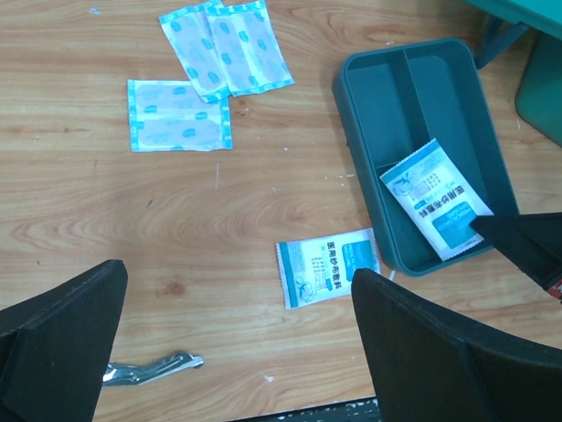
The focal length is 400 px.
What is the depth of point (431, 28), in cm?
42.5
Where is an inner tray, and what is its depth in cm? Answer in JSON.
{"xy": [408, 89], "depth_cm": 39.3}
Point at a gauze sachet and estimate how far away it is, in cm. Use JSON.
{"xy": [432, 191], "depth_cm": 36.4}
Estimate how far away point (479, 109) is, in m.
0.408
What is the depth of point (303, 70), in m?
0.381
